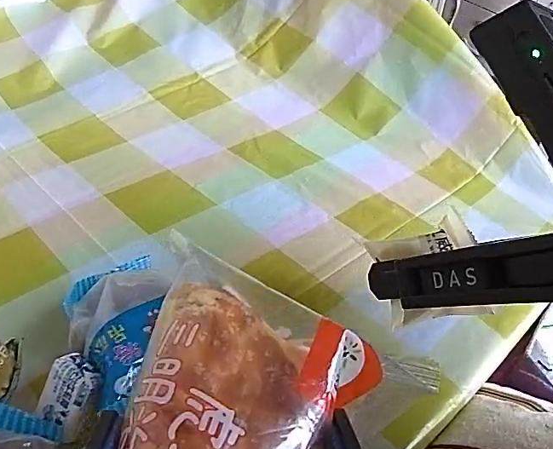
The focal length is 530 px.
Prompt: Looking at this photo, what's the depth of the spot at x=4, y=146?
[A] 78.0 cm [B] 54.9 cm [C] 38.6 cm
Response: C

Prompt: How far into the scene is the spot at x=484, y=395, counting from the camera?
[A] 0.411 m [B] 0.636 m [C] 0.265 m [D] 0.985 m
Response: C

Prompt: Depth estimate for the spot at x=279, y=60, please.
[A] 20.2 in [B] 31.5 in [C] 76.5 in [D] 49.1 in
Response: A

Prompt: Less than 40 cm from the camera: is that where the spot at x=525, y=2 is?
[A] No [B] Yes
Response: B

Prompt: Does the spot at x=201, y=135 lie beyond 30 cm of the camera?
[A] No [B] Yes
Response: B

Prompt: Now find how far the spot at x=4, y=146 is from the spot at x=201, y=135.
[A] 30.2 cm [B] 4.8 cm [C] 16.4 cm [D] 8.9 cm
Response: C

